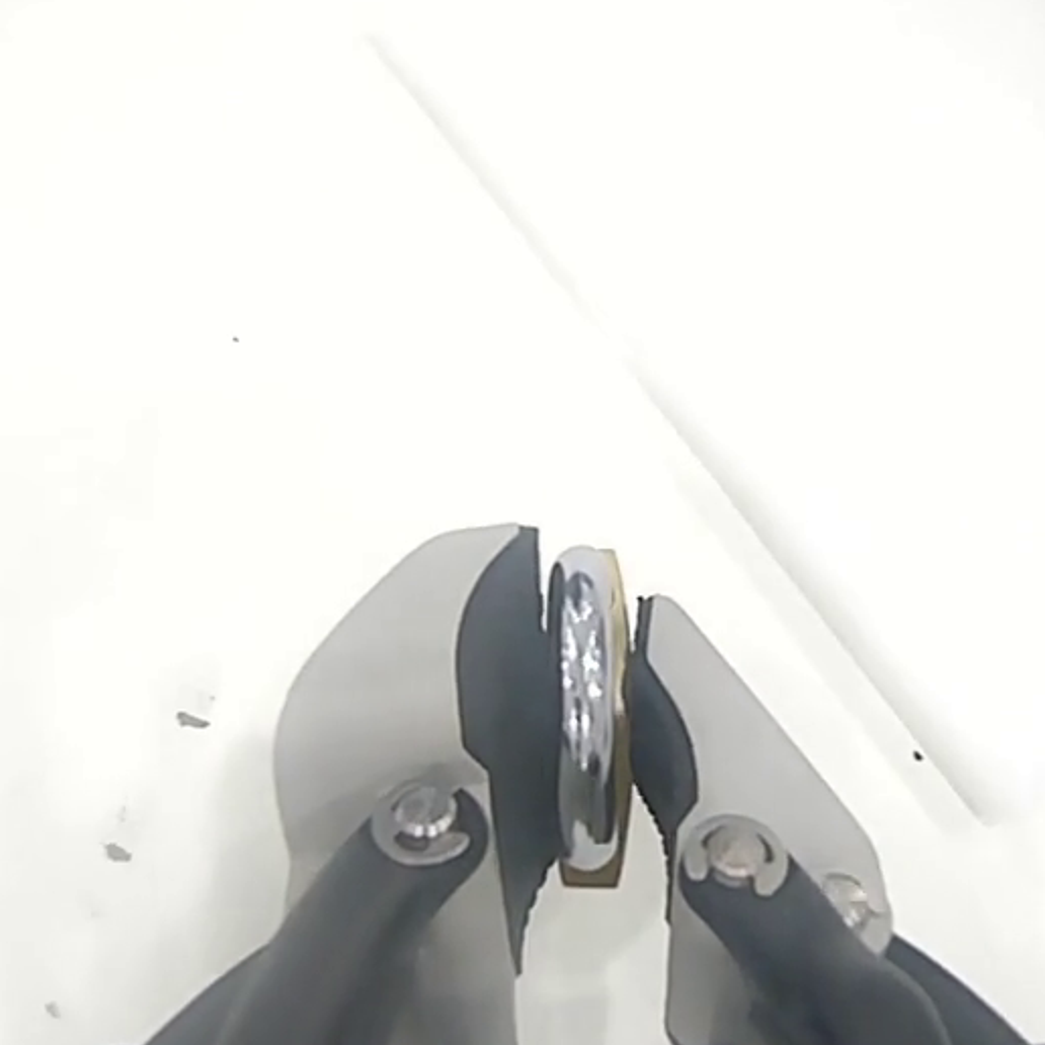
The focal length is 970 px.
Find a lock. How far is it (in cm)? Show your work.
Position in the image: (586, 742)
Edges: (590, 547), (590, 888)
Size in pixels = 888 - 547 = 341 px
Real size ~ 4.0 cm
Depth = focal length * real size / size in pixels = 970 * 4.0 / 341 = 11.4 cm
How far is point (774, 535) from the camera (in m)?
0.186
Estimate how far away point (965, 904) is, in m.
0.180
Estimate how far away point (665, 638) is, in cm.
11.9
